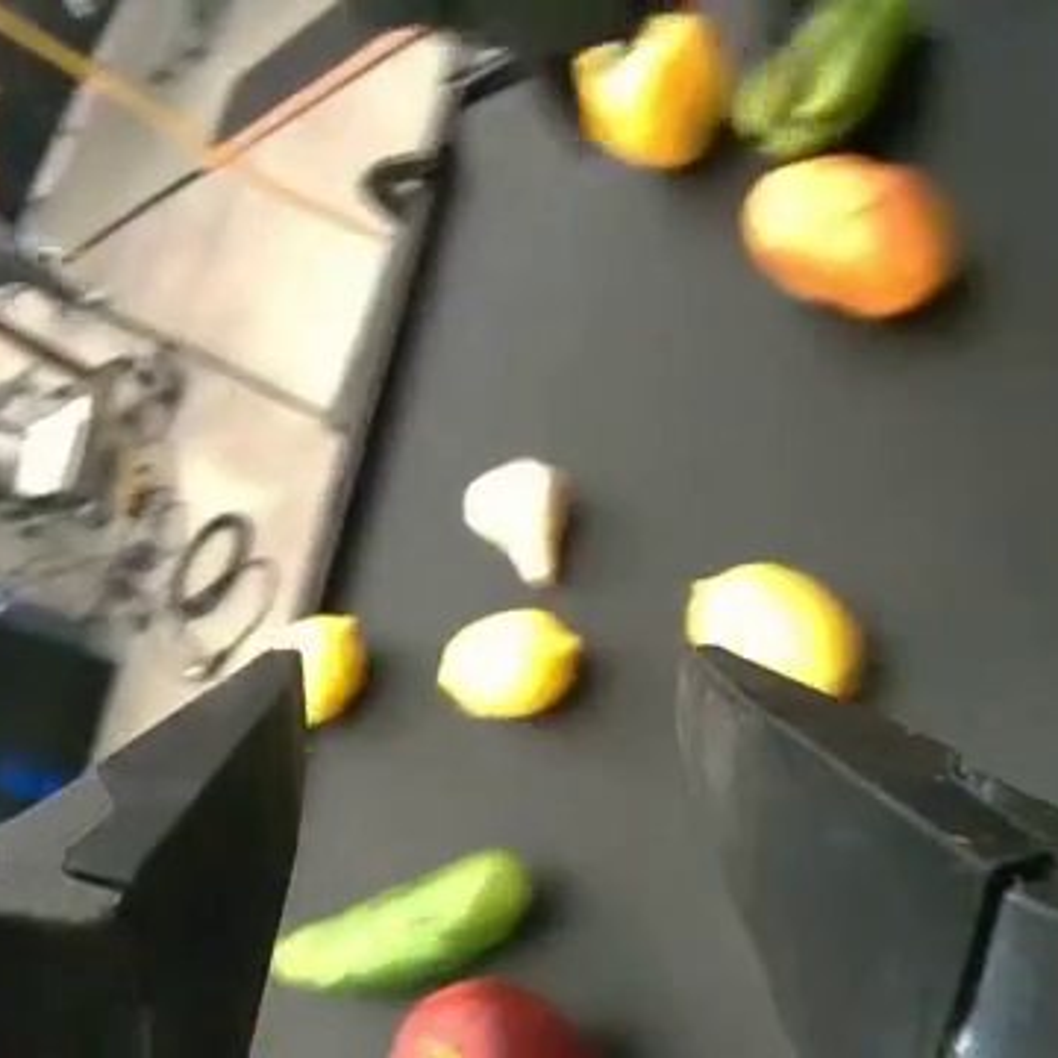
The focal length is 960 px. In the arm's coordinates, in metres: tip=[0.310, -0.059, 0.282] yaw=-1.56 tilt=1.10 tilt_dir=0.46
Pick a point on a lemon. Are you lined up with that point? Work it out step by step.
Lemon: pixel (512, 656)
Spot straight below the gripper: (1056, 993)
Gap right in the picture ≈ -0.171 m
Gap up in the picture ≈ 0.163 m
Picture right, in the arm's axes = (cos(yaw), sin(yaw)) = (cos(-1.56), sin(-1.56)) = (0.011, -1.000)
Picture up, in the arm's axes = (-sin(yaw), cos(yaw)) = (1.000, 0.011)
Move = gap right × picture right + gap up × picture up = -0.171 × (0.011, -1.000) + 0.163 × (1.000, 0.011) = (0.161, 0.173) m
Target = tip + move = (0.310, -0.059) + (0.161, 0.173) = (0.471, 0.114) m
Distance to move = √(0.161² + 0.173²) = 0.236 m
Lined up (within 0.02 m)? 0.236 ≥ 0.02, so no
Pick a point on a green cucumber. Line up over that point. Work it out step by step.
Green cucumber: pixel (421, 930)
Spot straight below the gripper: (1056, 993)
Gap right in the picture ≈ -0.235 m
Gap up in the picture ≈ 0.047 m
Picture right, in the arm's axes = (cos(yaw), sin(yaw)) = (cos(-1.56), sin(-1.56)) = (0.011, -1.000)
Picture up, in the arm's axes = (-sin(yaw), cos(yaw)) = (1.000, 0.011)
Move = gap right × picture right + gap up × picture up = -0.235 × (0.011, -1.000) + 0.047 × (1.000, 0.011) = (0.044, 0.236) m
Target = tip + move = (0.310, -0.059) + (0.044, 0.236) = (0.354, 0.177) m
Distance to move = √(0.044² + 0.236²) = 0.240 m
Lined up before the move (within 0.02 m)? 0.240 ≥ 0.02, so no
